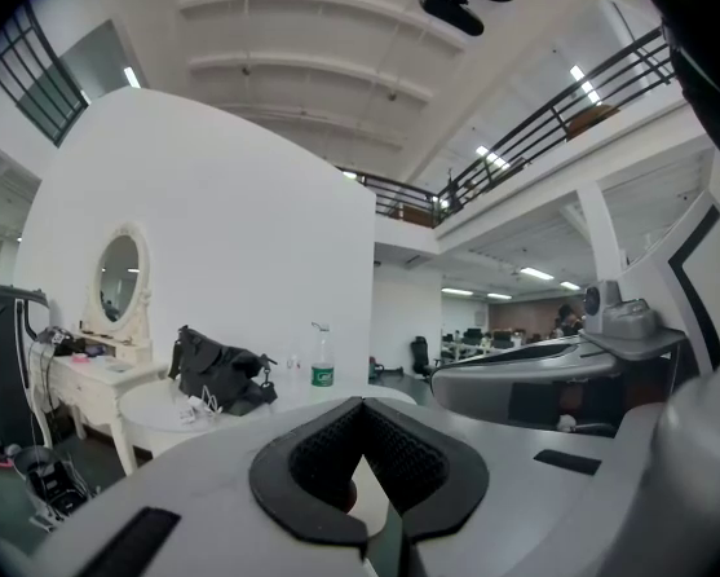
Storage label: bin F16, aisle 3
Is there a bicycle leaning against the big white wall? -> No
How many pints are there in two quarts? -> Four pints
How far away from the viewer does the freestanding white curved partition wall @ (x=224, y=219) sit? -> That's 105.7cm.
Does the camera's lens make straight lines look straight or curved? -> Curved, like a fisheye lens
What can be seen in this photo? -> A gray and black gripper, a white wall, an oval mirror on a dressing table, a black bag, a bottle with a green label, and railings above.
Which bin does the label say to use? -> F16
